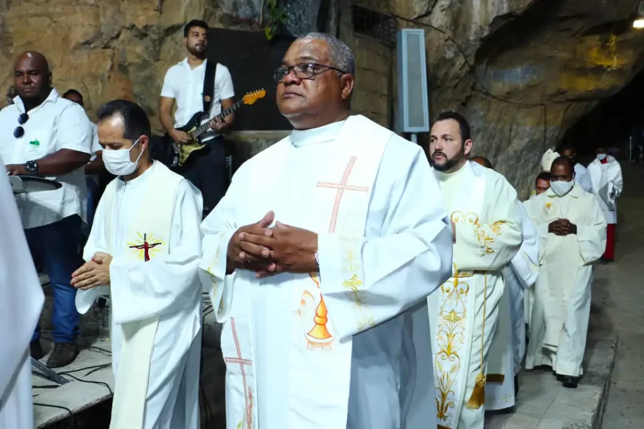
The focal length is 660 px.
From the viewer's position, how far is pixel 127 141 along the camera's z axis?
3.36 metres

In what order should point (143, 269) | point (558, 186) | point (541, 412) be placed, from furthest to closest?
point (558, 186)
point (541, 412)
point (143, 269)

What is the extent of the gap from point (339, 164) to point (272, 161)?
33 centimetres

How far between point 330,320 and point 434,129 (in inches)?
83.9

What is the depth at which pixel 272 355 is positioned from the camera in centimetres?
235

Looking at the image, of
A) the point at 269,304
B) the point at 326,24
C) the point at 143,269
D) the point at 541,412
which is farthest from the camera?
the point at 326,24

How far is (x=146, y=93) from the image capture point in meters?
8.26

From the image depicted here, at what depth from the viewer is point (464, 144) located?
404 centimetres

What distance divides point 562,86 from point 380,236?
1168cm

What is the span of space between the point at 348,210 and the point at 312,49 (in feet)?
2.00

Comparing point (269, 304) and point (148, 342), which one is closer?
point (269, 304)

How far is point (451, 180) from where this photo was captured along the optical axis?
411cm

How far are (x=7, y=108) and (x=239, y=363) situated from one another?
3.11 meters

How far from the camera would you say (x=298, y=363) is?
2291 mm

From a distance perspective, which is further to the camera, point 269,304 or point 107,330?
point 107,330

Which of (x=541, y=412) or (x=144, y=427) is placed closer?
(x=144, y=427)

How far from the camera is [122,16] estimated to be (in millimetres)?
8297

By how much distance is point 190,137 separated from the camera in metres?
5.91

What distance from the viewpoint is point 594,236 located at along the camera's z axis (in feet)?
19.3

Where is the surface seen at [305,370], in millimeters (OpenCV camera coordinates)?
(-57, 537, 2271)

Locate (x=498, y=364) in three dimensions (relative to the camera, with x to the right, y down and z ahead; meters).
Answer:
(1.23, 1.05, 4.59)

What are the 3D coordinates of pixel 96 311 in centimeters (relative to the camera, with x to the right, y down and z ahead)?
(-179, 77, 523)

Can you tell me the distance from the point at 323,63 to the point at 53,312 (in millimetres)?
3015
